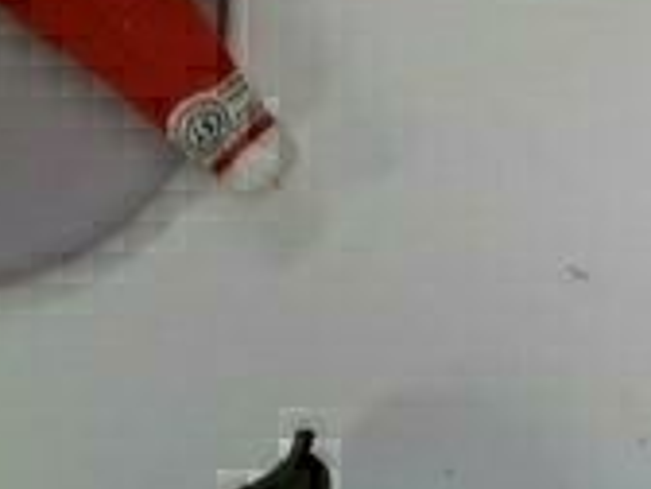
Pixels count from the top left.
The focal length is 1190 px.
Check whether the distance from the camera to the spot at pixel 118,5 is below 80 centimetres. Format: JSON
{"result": true}
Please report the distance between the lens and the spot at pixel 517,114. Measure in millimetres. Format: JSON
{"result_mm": 509}
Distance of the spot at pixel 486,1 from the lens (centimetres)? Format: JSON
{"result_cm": 51.0}
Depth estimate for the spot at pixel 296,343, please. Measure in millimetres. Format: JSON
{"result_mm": 501}
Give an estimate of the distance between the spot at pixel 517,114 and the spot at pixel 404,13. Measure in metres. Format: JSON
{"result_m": 0.064}
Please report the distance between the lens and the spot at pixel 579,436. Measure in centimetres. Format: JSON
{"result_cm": 49.2}
